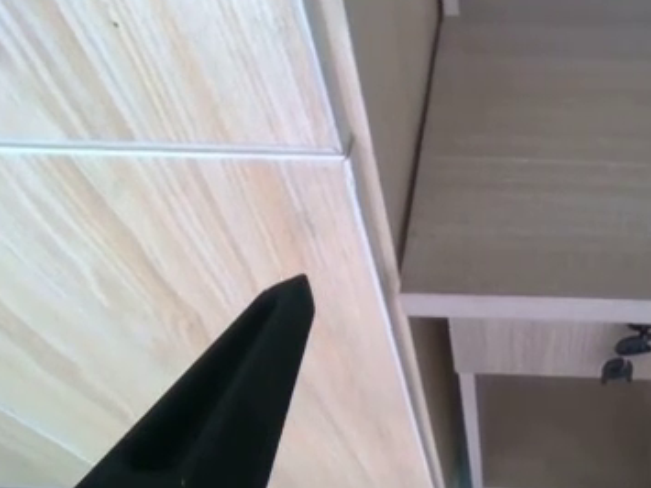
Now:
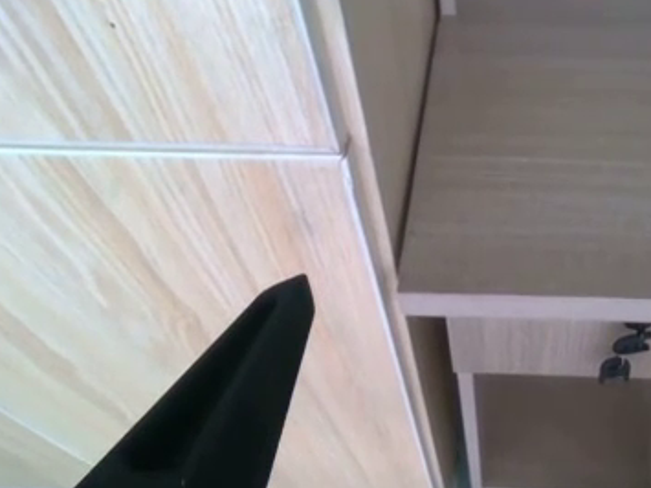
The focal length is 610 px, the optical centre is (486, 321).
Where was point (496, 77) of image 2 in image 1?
[498, 77]
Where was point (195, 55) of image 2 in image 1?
[198, 55]
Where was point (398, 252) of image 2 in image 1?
[401, 252]
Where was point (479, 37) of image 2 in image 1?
[482, 37]
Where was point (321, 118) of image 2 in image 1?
[324, 118]
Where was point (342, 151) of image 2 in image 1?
[344, 151]
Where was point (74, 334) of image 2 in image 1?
[75, 334]
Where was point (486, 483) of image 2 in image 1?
[487, 483]
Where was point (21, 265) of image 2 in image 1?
[23, 264]
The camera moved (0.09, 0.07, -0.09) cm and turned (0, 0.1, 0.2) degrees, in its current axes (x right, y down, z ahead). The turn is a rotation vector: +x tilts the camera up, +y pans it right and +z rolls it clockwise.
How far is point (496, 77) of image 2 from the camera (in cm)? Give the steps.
In image 1: (498, 77)
Lens distortion: small
Without the rotation = (498, 77) rotated by (0, -0.1, -0.2) degrees = (496, 77)
Parallax in x = 496 − 496 = 0 px, too small to triangulate
Depth ≈ 53.5 cm
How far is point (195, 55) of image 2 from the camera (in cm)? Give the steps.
In image 1: (198, 55)
Lens distortion: small
Without the rotation = (198, 55) rotated by (0, -0.1, -0.2) degrees = (196, 56)
Parallax in x = 196 − 195 = 1 px, too small to triangulate
Depth ≈ 27.4 cm
